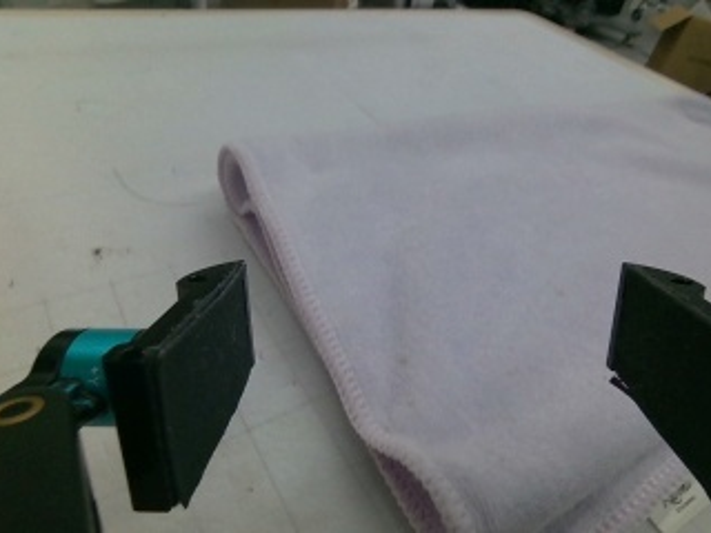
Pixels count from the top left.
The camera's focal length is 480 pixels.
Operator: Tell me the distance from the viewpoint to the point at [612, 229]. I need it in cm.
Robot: 24.0 centimetres
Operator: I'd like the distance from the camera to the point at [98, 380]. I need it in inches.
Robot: 2.9 inches
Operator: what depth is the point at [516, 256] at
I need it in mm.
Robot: 205 millimetres
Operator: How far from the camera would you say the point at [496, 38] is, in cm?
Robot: 45.9 centimetres
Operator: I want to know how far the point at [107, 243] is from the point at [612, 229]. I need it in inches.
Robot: 9.1 inches
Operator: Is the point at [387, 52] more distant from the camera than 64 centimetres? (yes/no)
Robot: no
